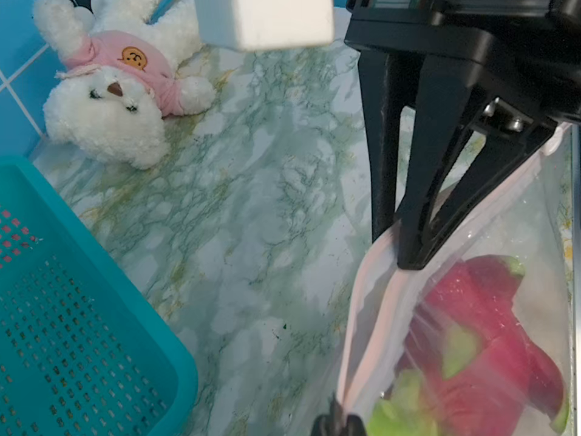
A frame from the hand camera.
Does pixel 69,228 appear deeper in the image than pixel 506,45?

Yes.

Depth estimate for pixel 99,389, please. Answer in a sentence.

Seen from the camera, pixel 99,389 lies at a depth of 419 millimetres.

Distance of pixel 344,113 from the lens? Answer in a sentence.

From the viewpoint of this photo, pixel 344,113 is 572 millimetres away.

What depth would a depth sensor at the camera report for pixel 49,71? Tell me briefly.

The photo places pixel 49,71 at a depth of 638 millimetres.

